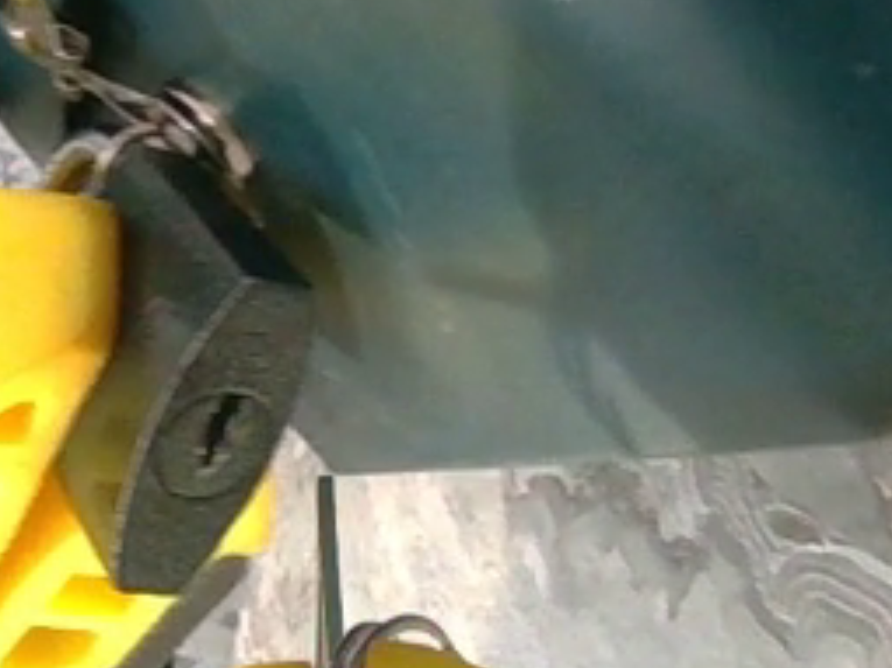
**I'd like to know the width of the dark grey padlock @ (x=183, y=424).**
Approx. 1.7 cm

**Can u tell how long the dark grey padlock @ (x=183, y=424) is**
Approx. 3.7 cm

